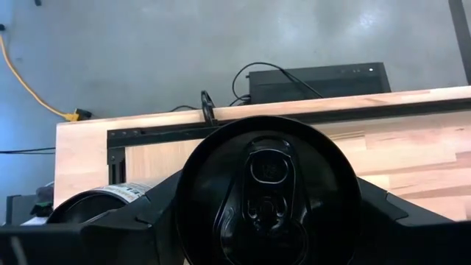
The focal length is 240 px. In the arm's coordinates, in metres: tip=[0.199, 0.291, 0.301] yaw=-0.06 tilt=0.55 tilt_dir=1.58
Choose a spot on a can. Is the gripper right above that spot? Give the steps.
Can: at (268, 193)
Spot straight below the gripper: (259, 176)
Offset right in the picture ≈ 0.002 m
Offset up in the picture ≈ -0.006 m
Picture right, in the arm's axes = (cos(yaw), sin(yaw)) = (cos(-0.06), sin(-0.06)) = (0.998, -0.060)
Picture up, in the arm's axes = (-sin(yaw), cos(yaw)) = (0.060, 0.998)
Move = offset right · picture right + offset up · picture up = 0.002 · (0.998, -0.060) + (-0.006) · (0.060, 0.998) = (0.002, -0.006) m
Target = tip + move = (0.199, 0.291) + (0.002, -0.006) = (0.201, 0.285) m
Length of the move = √(0.002² + (-0.006)²) = 0.006 m
Lined up (within 0.02 m)? 0.006 < 0.02, so yes
